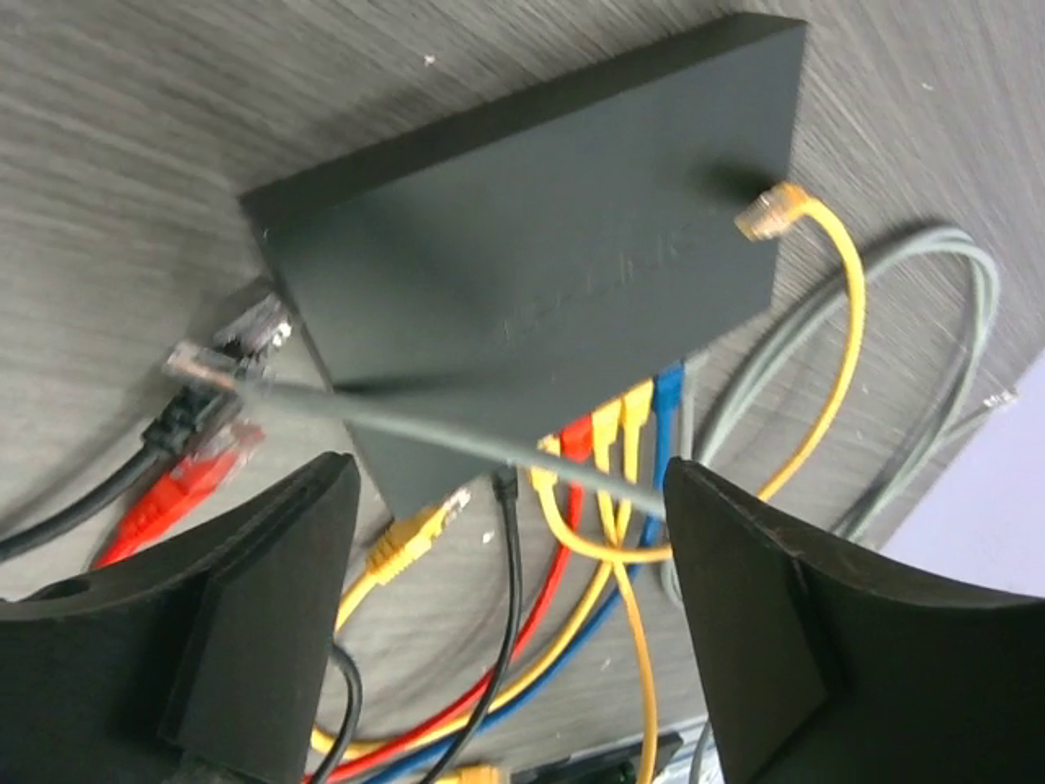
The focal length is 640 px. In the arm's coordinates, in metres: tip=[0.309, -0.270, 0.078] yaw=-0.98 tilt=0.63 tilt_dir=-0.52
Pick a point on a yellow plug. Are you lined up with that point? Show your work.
Yellow plug: pixel (409, 538)
Where the gripper would land if it went straight down: (435, 397)
Error right in the image ≈ -0.008 m
Error up in the image ≈ -0.063 m
Image right, in the arm's axes = (cos(yaw), sin(yaw)) = (cos(-0.98), sin(-0.98)) = (0.557, -0.830)
Image up, in the arm's axes = (-sin(yaw), cos(yaw)) = (0.830, 0.557)
Move = error right · image right + error up · image up = -0.008 · (0.557, -0.830) + (-0.063) · (0.830, 0.557) = (-0.057, -0.028) m
Target = tip + move = (0.309, -0.270) + (-0.057, -0.028) = (0.252, -0.298) m
Distance to move = √((-0.057)² + (-0.028)²) = 0.064 m
Lined up (within 0.02 m)? 0.064 ≥ 0.02, so no
